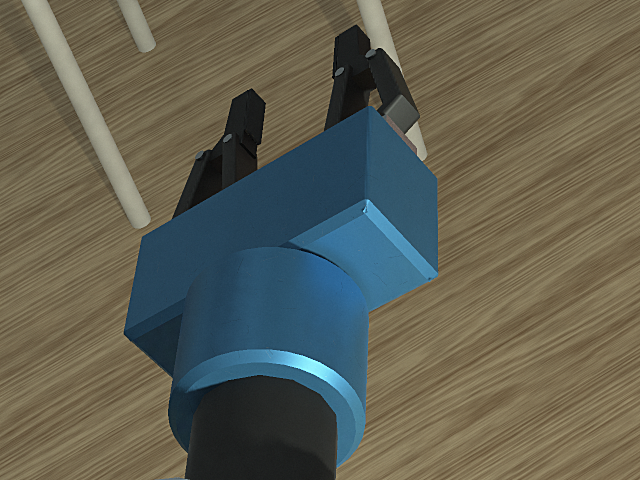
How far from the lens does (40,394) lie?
2.102 metres

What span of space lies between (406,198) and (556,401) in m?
1.319

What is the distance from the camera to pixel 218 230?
2.036 feet

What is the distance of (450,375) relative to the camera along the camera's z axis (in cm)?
194.8

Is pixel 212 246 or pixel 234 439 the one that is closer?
pixel 234 439

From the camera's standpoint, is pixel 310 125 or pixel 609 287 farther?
pixel 310 125

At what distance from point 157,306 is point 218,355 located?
0.245 feet

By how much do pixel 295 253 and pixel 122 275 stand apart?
165.5 centimetres

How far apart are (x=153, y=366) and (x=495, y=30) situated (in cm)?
68.7

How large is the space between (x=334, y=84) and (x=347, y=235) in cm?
10.8

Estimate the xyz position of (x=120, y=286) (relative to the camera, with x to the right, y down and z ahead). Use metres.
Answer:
(-0.258, 0.060, 2.199)

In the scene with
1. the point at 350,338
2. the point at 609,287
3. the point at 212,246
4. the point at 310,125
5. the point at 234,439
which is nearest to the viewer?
the point at 234,439

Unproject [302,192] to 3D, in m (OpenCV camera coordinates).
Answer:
(-0.006, -0.017, 0.600)

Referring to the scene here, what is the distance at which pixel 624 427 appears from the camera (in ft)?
6.013

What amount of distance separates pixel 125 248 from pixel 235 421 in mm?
1732

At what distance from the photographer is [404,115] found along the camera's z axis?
0.635 m

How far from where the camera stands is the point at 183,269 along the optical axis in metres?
0.618

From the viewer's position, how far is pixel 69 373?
83.22 inches

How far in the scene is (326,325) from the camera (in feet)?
1.831

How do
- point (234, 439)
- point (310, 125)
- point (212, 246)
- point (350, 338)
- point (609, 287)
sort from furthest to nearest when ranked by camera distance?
point (310, 125) → point (609, 287) → point (212, 246) → point (350, 338) → point (234, 439)

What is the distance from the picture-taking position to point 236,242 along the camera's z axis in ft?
1.990

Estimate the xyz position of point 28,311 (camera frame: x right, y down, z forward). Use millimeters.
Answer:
(-379, 93, 2213)
